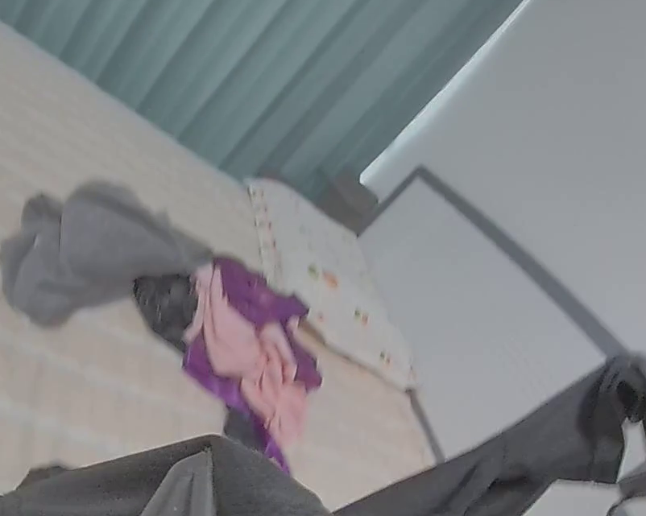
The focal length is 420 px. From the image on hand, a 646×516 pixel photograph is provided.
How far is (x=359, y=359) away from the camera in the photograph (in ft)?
3.098

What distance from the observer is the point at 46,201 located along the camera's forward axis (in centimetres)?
47.8

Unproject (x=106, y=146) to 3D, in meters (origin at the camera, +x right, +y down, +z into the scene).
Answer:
(-0.463, -0.248, 0.809)

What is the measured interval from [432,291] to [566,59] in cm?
90.5

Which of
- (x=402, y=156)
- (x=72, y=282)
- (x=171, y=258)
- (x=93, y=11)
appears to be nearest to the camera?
(x=72, y=282)

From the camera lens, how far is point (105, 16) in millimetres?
1214

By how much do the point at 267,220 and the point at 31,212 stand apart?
0.731 meters

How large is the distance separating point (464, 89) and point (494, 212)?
2.219 feet

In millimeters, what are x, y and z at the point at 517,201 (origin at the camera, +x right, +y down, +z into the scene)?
(541, -151, 1138)

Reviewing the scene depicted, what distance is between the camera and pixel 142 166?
2.892 feet

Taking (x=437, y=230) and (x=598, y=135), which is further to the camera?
(x=437, y=230)

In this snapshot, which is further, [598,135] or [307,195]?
[307,195]

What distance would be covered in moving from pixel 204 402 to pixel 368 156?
4.906ft

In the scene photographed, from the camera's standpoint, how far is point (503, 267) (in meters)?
1.055

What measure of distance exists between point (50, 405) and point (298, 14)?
151.0 centimetres

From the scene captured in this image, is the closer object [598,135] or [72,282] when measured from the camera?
[72,282]

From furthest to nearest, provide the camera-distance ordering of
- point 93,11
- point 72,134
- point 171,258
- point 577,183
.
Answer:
point 93,11
point 577,183
point 72,134
point 171,258

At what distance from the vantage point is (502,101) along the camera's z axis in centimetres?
140.0

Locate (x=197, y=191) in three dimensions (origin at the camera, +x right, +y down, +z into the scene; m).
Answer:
(-0.313, -0.171, 1.017)

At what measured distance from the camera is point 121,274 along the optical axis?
468 mm

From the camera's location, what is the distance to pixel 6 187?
18.23 inches

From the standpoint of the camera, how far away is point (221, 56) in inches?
55.73

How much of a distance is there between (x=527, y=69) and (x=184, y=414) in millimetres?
1534
